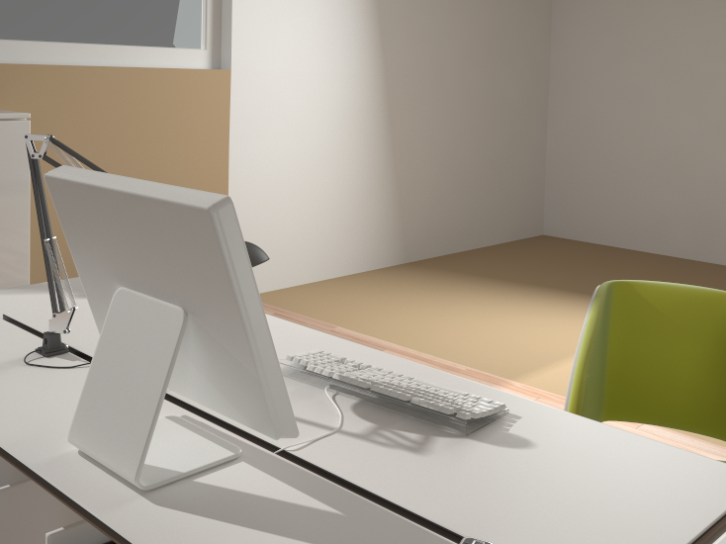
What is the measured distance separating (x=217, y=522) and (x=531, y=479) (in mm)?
468

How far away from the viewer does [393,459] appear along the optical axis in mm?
1421

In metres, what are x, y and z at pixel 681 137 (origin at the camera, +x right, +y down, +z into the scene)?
(2.37, -0.99, 6.40)

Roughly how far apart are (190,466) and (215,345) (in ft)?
0.67

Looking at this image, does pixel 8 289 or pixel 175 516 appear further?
pixel 8 289

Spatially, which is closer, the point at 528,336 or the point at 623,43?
the point at 528,336

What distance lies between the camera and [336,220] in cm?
557

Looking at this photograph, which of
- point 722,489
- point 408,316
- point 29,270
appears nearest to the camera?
point 722,489

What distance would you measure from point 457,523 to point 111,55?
3.68 metres

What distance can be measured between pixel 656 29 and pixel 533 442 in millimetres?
5651

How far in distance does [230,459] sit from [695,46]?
581 centimetres

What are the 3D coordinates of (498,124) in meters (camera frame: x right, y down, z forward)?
(1.05, -1.14, 6.67)

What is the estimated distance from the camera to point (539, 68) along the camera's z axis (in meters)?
6.95

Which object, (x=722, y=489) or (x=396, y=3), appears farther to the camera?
(x=396, y=3)

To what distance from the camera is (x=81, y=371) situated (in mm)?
1765

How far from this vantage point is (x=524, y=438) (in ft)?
4.96

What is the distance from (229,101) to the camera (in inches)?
189

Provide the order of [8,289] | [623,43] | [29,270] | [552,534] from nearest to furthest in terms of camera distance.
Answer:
[552,534] → [8,289] → [29,270] → [623,43]

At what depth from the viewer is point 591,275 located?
19.4 ft

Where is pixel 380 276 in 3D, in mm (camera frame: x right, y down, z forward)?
(112, 23, 5726)

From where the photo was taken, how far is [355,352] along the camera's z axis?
6.32 feet

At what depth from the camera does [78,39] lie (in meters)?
4.20

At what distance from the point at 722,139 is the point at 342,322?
3318mm
